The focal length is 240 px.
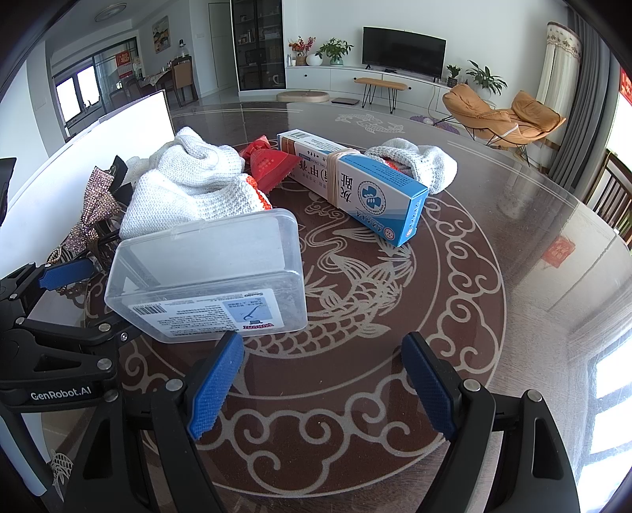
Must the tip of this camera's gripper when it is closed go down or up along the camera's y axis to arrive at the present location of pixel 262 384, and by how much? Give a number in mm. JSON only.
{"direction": "down", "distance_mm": 20}

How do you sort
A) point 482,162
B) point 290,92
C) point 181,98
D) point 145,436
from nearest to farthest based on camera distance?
point 145,436 → point 482,162 → point 290,92 → point 181,98

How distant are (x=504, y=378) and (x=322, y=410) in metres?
0.105

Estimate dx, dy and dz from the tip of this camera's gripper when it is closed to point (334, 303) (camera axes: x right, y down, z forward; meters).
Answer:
(0.006, -0.017, 0.004)

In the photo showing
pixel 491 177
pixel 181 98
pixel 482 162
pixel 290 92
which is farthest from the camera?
pixel 181 98

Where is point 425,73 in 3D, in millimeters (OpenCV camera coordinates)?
(1089, -2046, 1724)

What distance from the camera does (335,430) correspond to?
0.302 feet

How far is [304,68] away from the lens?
2.068 metres

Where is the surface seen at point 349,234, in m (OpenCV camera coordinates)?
(0.020, -0.024, 0.167)

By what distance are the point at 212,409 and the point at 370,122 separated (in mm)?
393

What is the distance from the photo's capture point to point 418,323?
12.5 centimetres

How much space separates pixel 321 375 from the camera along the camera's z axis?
0.109 meters

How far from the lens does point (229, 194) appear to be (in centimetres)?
12.5

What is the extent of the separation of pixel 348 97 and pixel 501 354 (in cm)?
282.6

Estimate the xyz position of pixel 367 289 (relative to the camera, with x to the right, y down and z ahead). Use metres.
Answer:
(0.027, 0.012, 0.139)

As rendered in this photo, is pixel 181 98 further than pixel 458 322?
Yes

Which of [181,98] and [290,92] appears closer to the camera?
[290,92]

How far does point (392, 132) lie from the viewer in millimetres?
296

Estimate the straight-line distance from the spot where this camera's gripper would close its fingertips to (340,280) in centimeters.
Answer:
3.4

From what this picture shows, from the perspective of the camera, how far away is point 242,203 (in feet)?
0.405

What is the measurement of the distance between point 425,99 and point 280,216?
2634mm

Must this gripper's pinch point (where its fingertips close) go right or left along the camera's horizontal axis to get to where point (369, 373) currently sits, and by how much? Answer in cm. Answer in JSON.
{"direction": "right", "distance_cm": 2.3}

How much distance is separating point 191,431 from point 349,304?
0.333 ft

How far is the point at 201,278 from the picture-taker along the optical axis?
0.257 ft

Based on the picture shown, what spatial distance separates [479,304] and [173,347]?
0.615ft

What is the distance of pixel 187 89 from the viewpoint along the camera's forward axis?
2711 mm

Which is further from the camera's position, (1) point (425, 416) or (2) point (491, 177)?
(2) point (491, 177)
